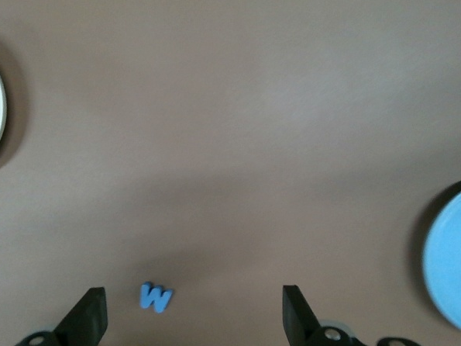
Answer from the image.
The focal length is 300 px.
The gap from the gripper tips to the blue plate seen at (x=442, y=246) is around 32.6 cm.
